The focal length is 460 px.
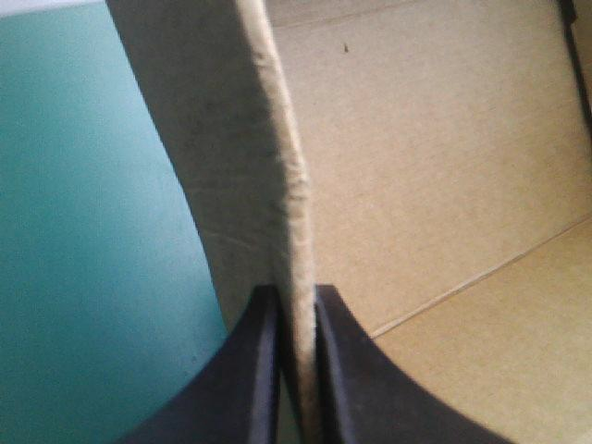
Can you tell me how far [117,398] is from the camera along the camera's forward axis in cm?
36.5

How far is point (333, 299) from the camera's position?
4.19 inches

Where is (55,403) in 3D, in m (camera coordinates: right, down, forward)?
(-0.184, 0.158, 0.358)

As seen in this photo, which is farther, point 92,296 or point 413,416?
point 92,296

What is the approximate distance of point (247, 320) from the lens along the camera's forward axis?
0.10 m

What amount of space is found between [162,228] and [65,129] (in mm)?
143

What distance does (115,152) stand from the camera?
17.75 inches

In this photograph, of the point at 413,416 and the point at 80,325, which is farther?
the point at 80,325

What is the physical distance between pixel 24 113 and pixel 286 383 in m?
0.45

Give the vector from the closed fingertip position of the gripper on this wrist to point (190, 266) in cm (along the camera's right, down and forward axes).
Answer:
(-9.5, 3.0, 29.5)

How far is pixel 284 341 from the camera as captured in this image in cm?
10.4

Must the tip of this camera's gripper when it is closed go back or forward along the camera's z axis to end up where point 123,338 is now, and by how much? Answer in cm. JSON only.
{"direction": "forward", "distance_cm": 26.3}

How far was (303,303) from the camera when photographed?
0.10 meters

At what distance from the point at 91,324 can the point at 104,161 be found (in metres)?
0.15

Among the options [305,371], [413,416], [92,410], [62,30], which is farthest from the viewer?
[62,30]

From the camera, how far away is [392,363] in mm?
79

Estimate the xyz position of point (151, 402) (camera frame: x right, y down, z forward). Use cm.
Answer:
(-11.2, 16.2, 36.7)

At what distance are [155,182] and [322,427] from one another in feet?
1.24

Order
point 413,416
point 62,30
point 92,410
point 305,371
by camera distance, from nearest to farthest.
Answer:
point 413,416 → point 305,371 → point 92,410 → point 62,30

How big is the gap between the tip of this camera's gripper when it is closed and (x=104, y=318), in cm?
31.9

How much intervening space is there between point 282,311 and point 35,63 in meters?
0.49

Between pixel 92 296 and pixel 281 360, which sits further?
pixel 92 296

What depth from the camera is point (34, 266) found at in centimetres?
39.7

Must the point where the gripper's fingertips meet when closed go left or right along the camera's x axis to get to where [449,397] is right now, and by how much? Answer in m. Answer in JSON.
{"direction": "right", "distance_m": 0.060}

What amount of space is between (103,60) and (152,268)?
0.783ft

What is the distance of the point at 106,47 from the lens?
0.50m

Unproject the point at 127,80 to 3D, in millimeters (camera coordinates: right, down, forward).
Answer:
(-175, -126, 486)
